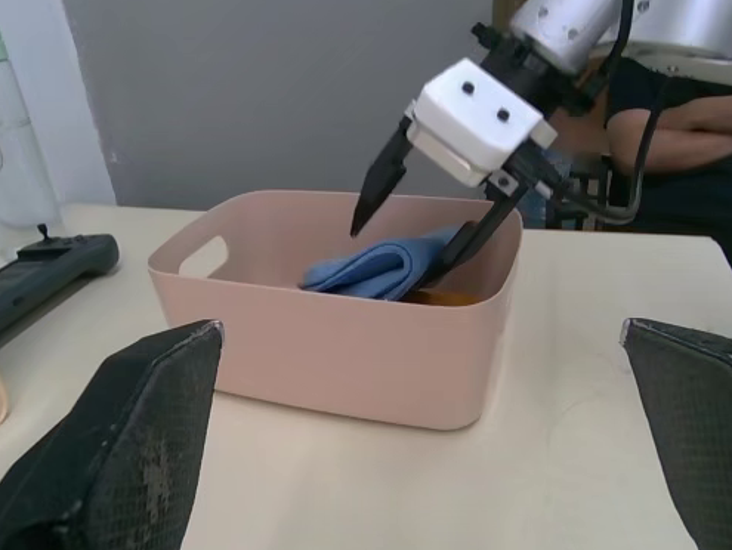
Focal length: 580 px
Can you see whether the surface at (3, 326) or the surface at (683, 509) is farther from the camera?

surface at (3, 326)

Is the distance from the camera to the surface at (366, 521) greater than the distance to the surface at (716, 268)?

No.

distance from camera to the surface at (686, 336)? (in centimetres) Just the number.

8.1

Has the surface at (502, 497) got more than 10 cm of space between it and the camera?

Yes.

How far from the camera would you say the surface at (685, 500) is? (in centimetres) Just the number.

8.3

